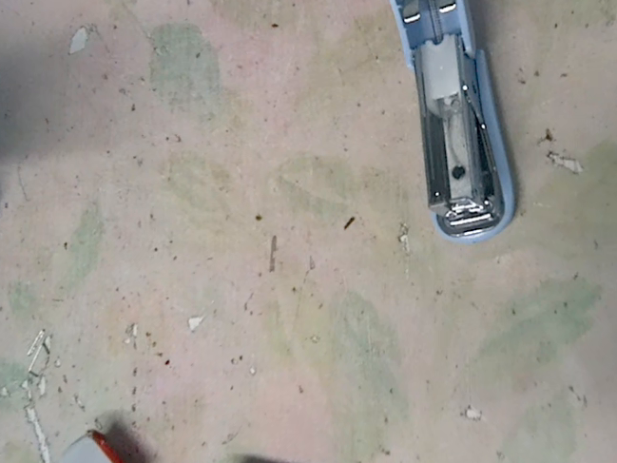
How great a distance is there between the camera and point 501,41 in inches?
7.91

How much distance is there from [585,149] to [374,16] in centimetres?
9.1

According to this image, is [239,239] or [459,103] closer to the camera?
[459,103]

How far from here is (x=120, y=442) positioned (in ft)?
0.919

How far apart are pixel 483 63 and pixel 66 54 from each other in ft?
0.669

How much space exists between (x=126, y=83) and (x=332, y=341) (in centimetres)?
14.3

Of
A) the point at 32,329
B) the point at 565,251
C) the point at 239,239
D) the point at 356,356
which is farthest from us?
the point at 32,329

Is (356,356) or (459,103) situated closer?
(459,103)

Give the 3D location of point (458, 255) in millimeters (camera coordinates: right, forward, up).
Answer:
(50, 205, -7)

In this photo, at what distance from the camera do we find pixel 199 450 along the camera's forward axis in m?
0.258

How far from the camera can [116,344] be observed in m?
0.286

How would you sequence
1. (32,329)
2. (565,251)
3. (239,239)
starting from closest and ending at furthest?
1. (565,251)
2. (239,239)
3. (32,329)

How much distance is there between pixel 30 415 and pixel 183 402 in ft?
0.263

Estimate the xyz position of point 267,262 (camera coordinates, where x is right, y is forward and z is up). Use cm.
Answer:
(-1.2, 24.7, -1.0)

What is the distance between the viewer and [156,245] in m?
0.278

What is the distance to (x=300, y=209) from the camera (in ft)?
0.791

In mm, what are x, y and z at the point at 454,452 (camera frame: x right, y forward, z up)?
(47, 202, -64)

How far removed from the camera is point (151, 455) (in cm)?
27.1

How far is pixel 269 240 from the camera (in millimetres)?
248

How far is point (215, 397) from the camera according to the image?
25.6 centimetres

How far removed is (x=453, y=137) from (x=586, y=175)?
0.138 ft

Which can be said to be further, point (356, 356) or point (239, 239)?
point (239, 239)

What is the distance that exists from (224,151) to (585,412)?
0.159m
